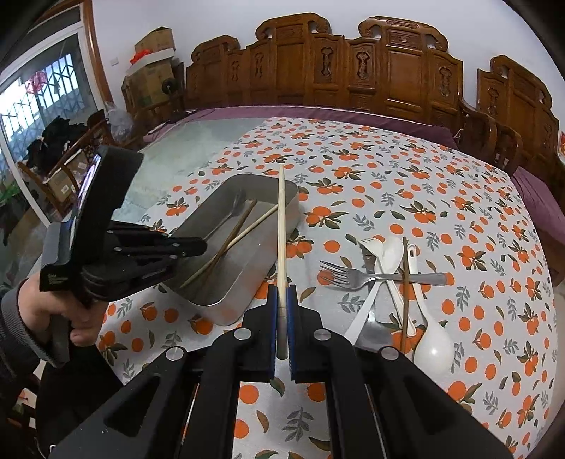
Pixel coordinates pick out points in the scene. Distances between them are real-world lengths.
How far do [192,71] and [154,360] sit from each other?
2.153 meters

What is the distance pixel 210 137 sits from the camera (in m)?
0.652

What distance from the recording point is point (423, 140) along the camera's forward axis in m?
0.497

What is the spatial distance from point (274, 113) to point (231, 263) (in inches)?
43.08

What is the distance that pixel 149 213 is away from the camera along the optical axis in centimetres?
39.7

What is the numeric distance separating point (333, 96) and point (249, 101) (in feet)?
2.055

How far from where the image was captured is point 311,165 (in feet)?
1.414

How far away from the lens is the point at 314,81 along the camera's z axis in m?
1.069

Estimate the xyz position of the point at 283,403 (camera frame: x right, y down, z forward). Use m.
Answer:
(0.002, 0.157, 0.164)

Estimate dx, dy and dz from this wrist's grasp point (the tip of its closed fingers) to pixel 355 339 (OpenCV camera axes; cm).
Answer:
(7.4, 6.6, 6.6)

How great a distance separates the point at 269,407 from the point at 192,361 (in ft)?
0.494

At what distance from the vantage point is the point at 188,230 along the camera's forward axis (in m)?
0.283

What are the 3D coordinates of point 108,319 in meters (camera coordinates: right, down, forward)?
(-0.261, 0.123, 0.235)

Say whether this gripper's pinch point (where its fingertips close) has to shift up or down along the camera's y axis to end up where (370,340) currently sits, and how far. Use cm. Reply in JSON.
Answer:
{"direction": "down", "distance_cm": 6.9}

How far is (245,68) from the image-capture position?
1.207 meters

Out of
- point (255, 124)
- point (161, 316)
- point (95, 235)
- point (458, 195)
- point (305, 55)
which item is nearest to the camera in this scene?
point (95, 235)

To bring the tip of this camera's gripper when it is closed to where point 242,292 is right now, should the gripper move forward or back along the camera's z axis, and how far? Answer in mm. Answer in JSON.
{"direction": "forward", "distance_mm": 89}

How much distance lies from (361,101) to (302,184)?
1.014 m

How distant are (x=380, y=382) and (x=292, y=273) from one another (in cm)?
21.0

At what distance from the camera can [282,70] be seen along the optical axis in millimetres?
1114

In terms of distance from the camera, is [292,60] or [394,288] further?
[292,60]

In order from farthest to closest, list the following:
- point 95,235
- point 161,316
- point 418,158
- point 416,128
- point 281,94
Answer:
point 281,94
point 416,128
point 418,158
point 161,316
point 95,235

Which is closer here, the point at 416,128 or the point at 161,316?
the point at 161,316

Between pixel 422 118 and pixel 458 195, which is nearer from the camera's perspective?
pixel 458 195

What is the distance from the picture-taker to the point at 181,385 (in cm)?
5.5

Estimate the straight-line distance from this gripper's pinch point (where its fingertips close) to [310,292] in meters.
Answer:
0.123

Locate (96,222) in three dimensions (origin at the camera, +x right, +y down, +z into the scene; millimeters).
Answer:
(-122, -10, 105)
